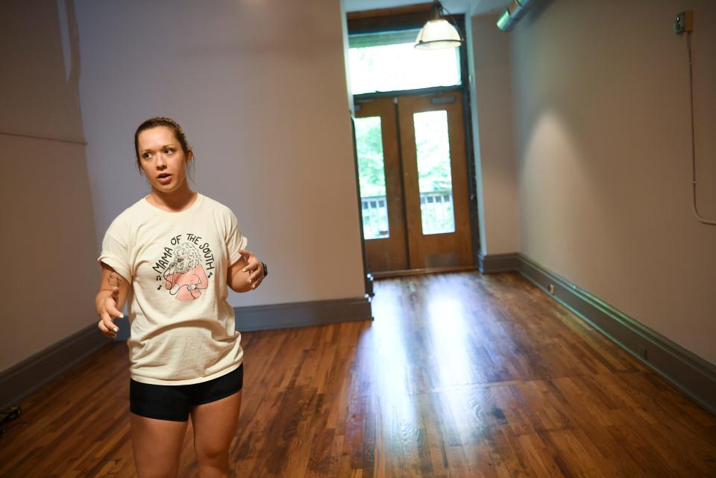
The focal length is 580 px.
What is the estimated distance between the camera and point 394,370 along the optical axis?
12.9 ft

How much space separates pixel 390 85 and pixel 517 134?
5.63ft

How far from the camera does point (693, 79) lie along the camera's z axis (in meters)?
2.87

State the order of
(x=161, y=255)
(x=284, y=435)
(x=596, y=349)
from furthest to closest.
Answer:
(x=596, y=349) > (x=284, y=435) > (x=161, y=255)

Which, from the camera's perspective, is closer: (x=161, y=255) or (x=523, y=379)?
(x=161, y=255)

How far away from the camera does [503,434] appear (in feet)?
9.32

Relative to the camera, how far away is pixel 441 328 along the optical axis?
4.86 metres

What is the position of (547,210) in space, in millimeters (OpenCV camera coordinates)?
(1888, -287, 5797)

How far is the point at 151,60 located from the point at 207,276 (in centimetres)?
403

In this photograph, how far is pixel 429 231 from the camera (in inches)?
298

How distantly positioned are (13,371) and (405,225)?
479 cm

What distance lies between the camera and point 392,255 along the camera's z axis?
25.0ft

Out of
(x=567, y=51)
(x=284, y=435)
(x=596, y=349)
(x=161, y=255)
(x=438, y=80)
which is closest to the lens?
(x=161, y=255)

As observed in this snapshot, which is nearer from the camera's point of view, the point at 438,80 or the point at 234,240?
the point at 234,240

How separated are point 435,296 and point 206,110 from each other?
116 inches

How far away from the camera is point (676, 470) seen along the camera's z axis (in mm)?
2375

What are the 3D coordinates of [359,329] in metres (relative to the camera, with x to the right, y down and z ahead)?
(0.02, 0.79, 5.05)

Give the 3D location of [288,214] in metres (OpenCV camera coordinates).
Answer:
(-0.63, -0.22, 5.25)

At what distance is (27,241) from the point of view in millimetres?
4273

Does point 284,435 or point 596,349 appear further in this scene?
point 596,349

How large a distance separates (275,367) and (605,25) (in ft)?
10.8

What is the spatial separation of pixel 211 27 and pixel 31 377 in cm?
316

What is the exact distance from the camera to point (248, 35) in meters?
5.10
